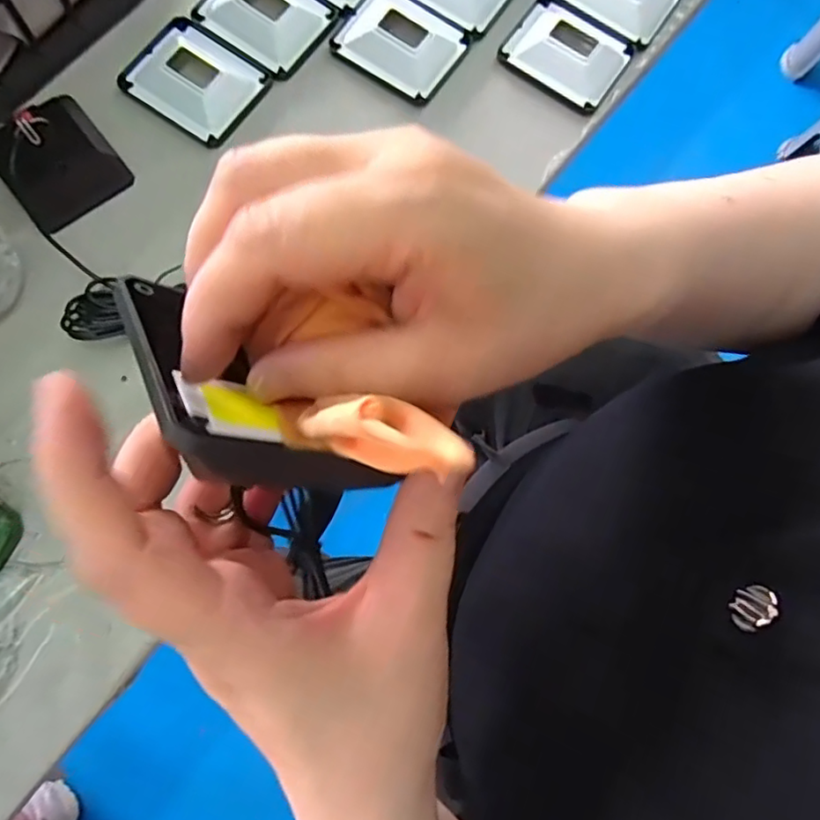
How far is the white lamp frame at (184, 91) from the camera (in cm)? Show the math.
Edges: (145, 48), (244, 118)
Real span ≈ 7.8 cm
Span in the image = √((244 − 145)² + (118 − 48)²) = 121 px
Focal length ≈ 580 px
Distance = focal length × real span / span in the image = 580 × 7.8 / 121 = 37.4 cm
